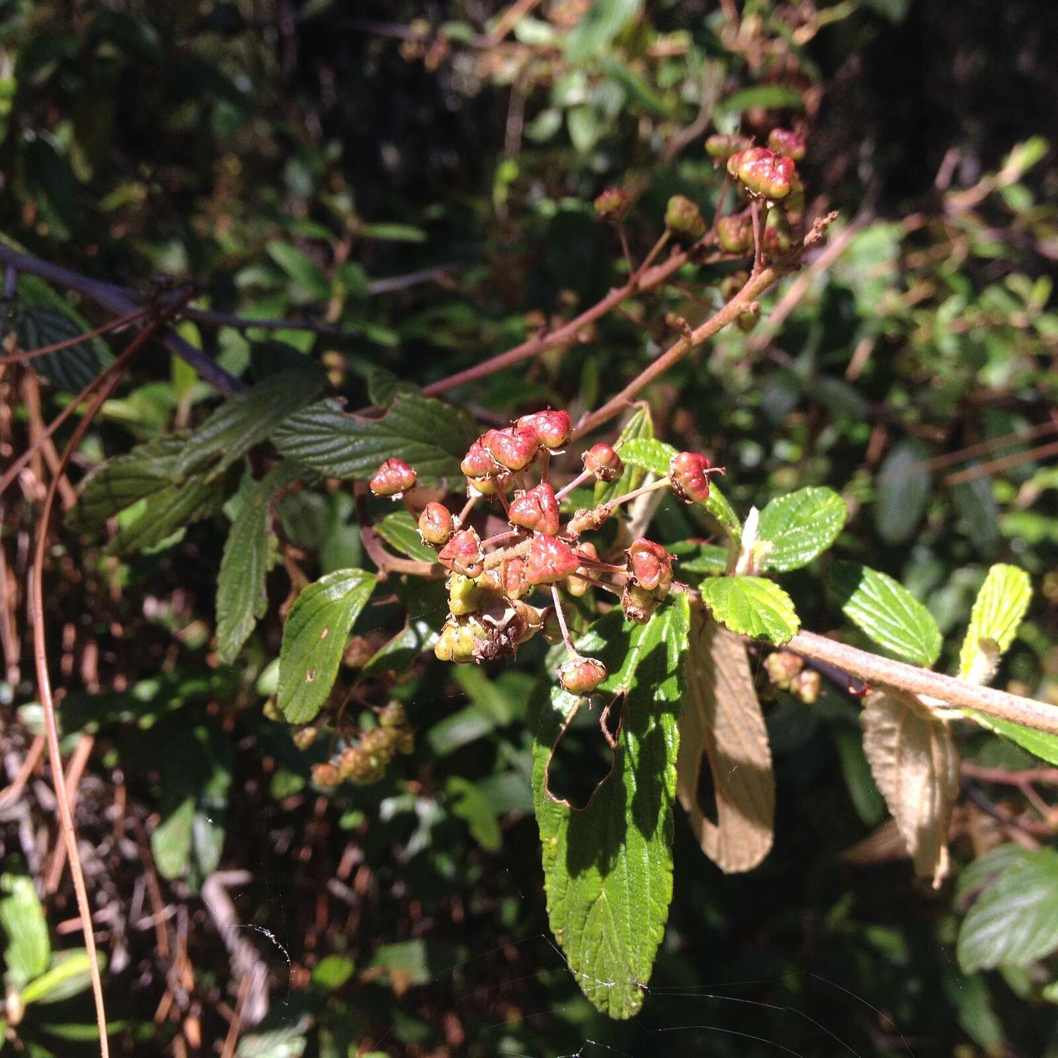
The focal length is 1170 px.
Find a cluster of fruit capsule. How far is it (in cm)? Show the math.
Location: (539, 543)
Endpoints: (444, 565), (707, 495)
Span in the image = √((707 - 444)² + (565 - 495)²) = 272 px
Physical span ≈ 3.0 cm
Depth = focal length × physical span / span in the image = 1170 × 3.0 / 272 = 12.9 cm
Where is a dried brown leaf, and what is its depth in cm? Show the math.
Location: (725, 750)
Endpoints: (699, 611), (738, 871)
Span in the image = √((738 - 699)² + (871 - 611)²) = 263 px
Physical span ≈ 3.5 cm
Depth = focal length × physical span / span in the image = 1170 × 3.5 / 263 = 15.6 cm
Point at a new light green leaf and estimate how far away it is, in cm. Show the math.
Location: (619, 814)
Endpoints: (597, 1008), (635, 627)
Span in the image = √((635 - 597)² + (1008 - 627)²) = 383 px
Physical span ≈ 4.5 cm
Depth = focal length × physical span / span in the image = 1170 × 4.5 / 383 = 13.7 cm
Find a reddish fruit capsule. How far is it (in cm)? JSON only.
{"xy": [763, 172], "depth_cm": 14.1}
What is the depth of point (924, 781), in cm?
16.0
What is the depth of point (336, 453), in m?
0.162
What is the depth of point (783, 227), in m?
0.149
